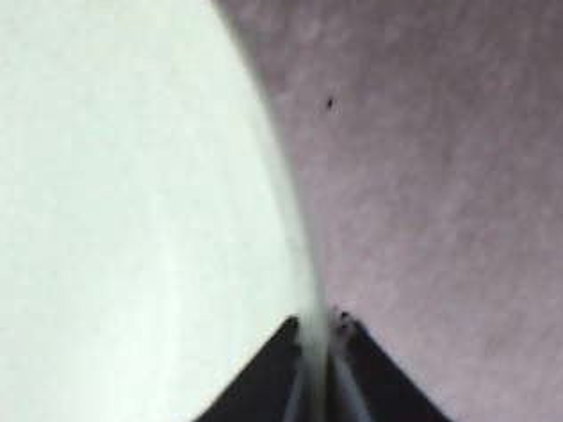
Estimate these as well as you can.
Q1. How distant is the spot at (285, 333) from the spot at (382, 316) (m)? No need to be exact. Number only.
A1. 0.23

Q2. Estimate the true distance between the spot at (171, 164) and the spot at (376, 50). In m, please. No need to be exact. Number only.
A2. 0.20

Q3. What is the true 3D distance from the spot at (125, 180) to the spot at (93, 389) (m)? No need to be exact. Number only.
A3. 0.05

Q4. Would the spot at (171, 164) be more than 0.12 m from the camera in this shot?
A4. yes

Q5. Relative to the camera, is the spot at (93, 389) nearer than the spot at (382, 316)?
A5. yes

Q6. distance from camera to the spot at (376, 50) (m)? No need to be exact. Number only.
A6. 0.34

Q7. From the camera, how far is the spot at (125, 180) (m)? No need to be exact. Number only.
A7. 0.16

